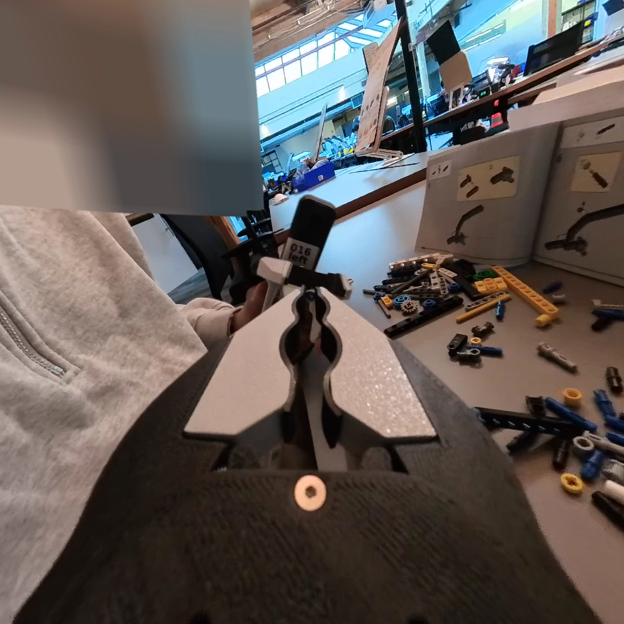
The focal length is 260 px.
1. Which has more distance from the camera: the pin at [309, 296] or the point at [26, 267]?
The point at [26, 267]
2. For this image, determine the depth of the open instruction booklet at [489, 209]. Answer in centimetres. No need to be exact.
28cm
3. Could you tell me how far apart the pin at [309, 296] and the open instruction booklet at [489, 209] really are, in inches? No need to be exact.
10in
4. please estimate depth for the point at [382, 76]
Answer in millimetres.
1110mm
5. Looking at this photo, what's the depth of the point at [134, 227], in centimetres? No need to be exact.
385cm
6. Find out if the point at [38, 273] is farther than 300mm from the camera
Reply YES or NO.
NO
